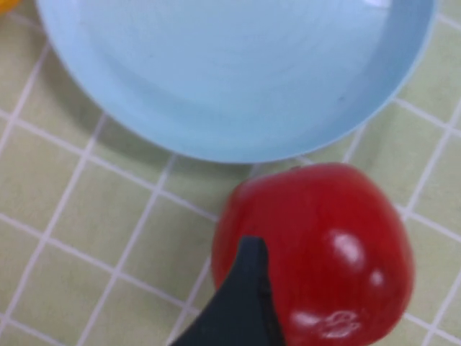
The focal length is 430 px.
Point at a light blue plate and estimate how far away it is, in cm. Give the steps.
Pixel: (223, 81)
Edges: (77, 81), (403, 81)
Span in the image = 403 - 77 = 326 px
Actual span ≈ 14.9 cm
Distance = focal length * actual span / span in the image = 430 * 14.9 / 326 = 19.7 cm
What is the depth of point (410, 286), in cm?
16.9
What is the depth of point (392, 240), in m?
0.17
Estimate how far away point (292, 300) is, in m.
0.15
